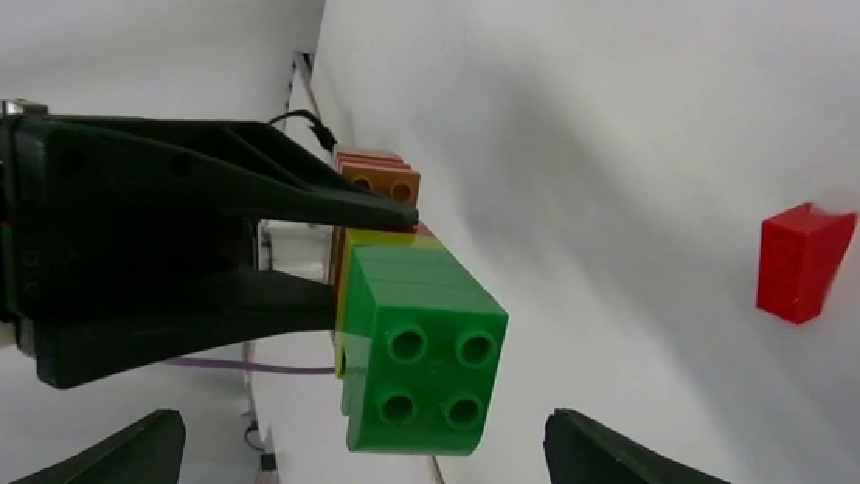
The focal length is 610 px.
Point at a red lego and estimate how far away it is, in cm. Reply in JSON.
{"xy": [806, 239], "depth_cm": 17.6}
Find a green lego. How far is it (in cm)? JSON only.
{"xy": [423, 329], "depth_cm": 13.9}
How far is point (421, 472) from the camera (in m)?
0.470
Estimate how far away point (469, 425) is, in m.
0.145
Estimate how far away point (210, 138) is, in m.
0.220
